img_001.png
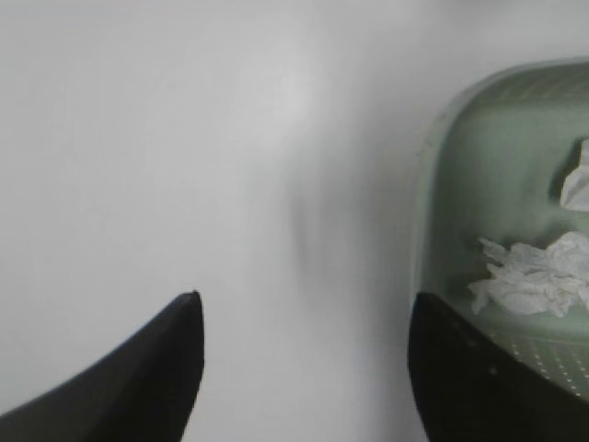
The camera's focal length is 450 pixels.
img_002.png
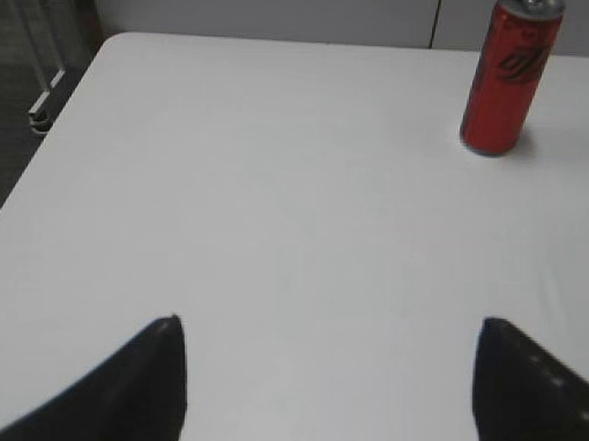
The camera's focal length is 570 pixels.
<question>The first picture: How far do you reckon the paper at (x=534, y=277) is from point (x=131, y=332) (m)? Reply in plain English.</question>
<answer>The straight-line distance between the paper at (x=534, y=277) and point (x=131, y=332) is 0.238 meters.</answer>
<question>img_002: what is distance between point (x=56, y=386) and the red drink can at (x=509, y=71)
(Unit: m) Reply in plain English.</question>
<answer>The distance of point (x=56, y=386) from the red drink can at (x=509, y=71) is about 0.415 meters.</answer>
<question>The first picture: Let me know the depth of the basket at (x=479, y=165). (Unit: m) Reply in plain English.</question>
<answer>The camera is separated from the basket at (x=479, y=165) by 0.236 meters.</answer>
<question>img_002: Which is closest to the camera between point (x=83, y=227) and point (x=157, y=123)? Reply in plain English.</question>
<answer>Measured from the camera, the closer of point (x=83, y=227) and point (x=157, y=123) is point (x=83, y=227).</answer>
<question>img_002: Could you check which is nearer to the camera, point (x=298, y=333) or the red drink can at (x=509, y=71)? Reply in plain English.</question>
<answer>Weighing point (x=298, y=333) against the red drink can at (x=509, y=71) for camera distance, the nearer is point (x=298, y=333).</answer>
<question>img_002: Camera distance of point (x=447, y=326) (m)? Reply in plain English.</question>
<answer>Point (x=447, y=326) sits 0.409 meters from the camera.</answer>
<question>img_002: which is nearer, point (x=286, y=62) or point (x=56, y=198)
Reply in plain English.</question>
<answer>Between point (x=286, y=62) and point (x=56, y=198), the one that comes first in depth is point (x=56, y=198).</answer>
